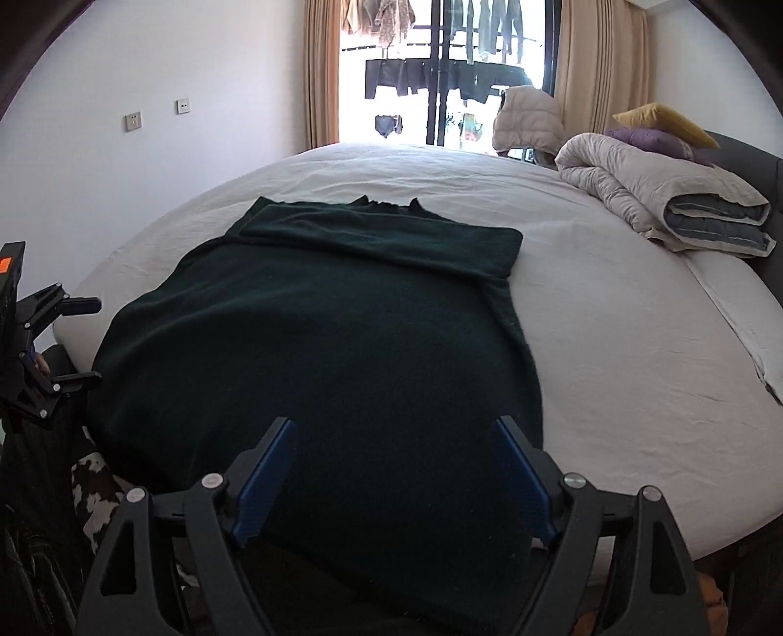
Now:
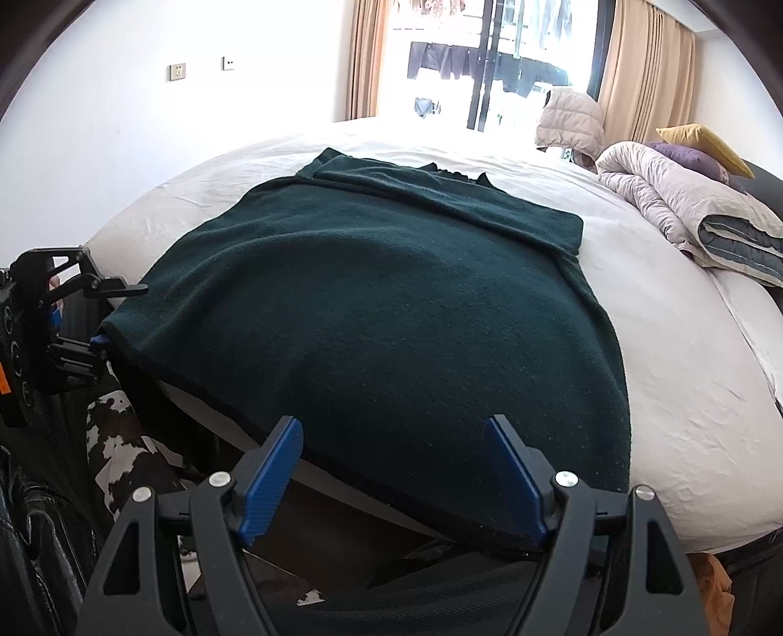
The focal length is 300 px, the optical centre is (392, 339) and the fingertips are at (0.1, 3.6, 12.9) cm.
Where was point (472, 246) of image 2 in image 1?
[378, 293]
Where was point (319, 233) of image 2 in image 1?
[226, 305]
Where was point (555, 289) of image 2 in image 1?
[469, 327]
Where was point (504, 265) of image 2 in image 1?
[410, 310]
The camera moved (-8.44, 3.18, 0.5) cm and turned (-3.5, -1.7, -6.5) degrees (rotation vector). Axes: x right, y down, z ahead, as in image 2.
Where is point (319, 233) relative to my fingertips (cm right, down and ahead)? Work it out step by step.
Same point in image 1: (226, 305)
Lens distortion: too large to triangulate
Estimated depth ≈ 26.1 cm
Right of the camera ≈ -6.8 cm
Down from the camera ≈ -9.9 cm
Offset = (right, down, depth) − fingertips = (-6.8, -9.9, 26.1) − (0.1, 3.6, 12.9) = (-6.9, -13.5, 13.2) cm
Between the fingers? no
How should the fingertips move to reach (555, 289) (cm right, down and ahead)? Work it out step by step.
Same point in image 1: (469, 327)
Lens distortion: too large to triangulate
Estimated depth ≈ 27.3 cm
Right of the camera ≈ 16.8 cm
Down from the camera ≈ -5.1 cm
Offset = (right, down, depth) − fingertips = (16.8, -5.1, 27.3) − (0.1, 3.6, 12.9) = (16.7, -8.7, 14.4) cm
Between the fingers? no
